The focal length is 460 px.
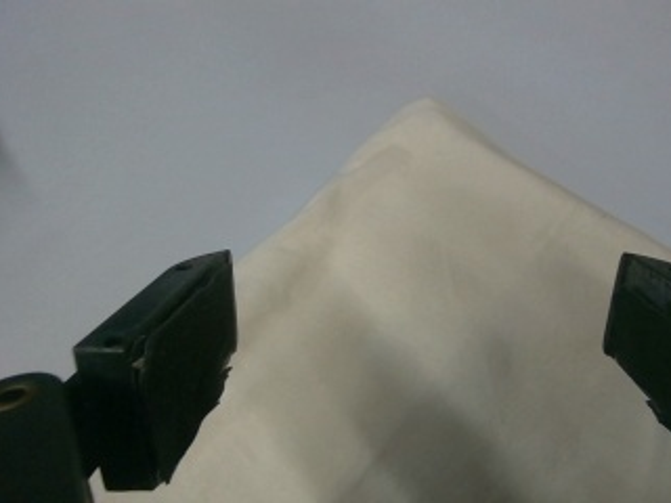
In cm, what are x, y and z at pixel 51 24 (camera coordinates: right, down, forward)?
(-19.2, -15.5, 32.5)

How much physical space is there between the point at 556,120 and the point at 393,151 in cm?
7.2

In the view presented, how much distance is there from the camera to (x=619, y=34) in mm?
207

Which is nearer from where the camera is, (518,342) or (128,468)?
(128,468)

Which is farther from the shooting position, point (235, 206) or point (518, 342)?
point (235, 206)

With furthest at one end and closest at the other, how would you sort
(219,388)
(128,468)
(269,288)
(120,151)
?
(120,151) > (269,288) > (219,388) > (128,468)

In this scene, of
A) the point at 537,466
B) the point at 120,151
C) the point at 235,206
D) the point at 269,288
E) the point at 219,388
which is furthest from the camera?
the point at 120,151

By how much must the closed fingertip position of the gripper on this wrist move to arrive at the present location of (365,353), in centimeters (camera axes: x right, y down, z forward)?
(-0.8, 2.9, 4.7)

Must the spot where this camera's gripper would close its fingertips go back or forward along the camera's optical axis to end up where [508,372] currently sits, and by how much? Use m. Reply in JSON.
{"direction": "forward", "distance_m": 0.032}

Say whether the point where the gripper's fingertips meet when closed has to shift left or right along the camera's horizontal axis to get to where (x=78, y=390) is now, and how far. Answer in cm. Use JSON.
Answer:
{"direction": "left", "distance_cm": 5.4}

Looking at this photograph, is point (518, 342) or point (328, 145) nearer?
point (518, 342)

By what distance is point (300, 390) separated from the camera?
157 mm

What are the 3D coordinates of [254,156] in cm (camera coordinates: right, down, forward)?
(-3.7, -4.5, 21.8)

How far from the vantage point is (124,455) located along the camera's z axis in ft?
0.22

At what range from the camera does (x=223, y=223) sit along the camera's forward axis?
7.91 inches

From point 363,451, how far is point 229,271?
0.08m

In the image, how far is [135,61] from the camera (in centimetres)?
28.0

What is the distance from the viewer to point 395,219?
0.18 meters

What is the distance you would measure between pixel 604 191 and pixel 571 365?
0.237ft

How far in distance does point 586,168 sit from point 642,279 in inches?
4.42

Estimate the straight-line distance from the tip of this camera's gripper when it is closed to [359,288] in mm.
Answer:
61

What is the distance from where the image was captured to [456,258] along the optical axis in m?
0.17

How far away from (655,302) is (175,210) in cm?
18.8

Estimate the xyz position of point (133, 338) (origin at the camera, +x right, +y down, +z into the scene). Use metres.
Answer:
(-0.028, 0.012, 0.065)

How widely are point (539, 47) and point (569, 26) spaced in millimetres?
21

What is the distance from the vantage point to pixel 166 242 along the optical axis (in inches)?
7.97

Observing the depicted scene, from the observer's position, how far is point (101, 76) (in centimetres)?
28.0
